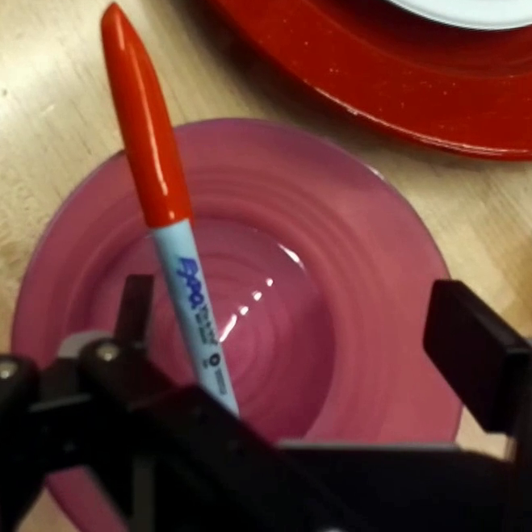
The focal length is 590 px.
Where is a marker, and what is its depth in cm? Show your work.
Position in the image: (145, 127)
Edge pixels: (144, 216), (190, 205)
Size in pixels = √((190 − 144)² + (216 − 205)²) = 47 px
Actual size ≈ 1.1 cm
Depth = focal length × actual size / size in pixels = 590 × 1.1 / 47 = 13.8 cm
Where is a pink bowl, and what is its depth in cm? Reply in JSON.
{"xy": [321, 260], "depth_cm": 18.4}
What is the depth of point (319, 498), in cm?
7.4
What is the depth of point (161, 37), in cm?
21.1
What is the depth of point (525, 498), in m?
0.075
